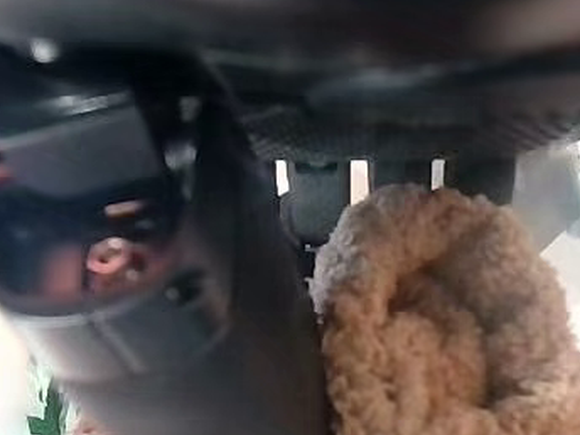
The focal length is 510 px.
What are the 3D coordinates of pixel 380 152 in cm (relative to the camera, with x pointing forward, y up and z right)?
(8.2, 1.0, 1.4)

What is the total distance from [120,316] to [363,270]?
4.4cm

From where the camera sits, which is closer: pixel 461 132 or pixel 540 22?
pixel 540 22

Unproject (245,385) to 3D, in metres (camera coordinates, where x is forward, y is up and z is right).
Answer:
(0.063, -0.021, -0.006)

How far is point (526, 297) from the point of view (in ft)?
0.276

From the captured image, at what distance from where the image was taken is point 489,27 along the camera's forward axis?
50 mm

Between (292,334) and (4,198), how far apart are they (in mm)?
37

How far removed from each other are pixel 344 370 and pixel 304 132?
0.037 metres

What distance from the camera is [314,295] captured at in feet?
0.285

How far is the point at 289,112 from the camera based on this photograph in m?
0.068

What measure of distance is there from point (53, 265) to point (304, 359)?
34mm

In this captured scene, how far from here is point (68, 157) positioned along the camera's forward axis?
0.186ft

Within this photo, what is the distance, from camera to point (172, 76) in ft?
0.194

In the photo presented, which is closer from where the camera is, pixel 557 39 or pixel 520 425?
pixel 557 39

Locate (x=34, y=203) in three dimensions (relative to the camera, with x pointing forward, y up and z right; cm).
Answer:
(6.0, 0.1, -2.8)

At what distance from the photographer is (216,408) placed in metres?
0.063

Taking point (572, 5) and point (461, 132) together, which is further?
point (461, 132)

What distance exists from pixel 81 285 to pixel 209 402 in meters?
0.020

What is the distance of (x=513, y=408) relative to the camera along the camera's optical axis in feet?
0.247

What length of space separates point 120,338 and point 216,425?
0.73 inches

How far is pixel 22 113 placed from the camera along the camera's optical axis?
2.20 inches
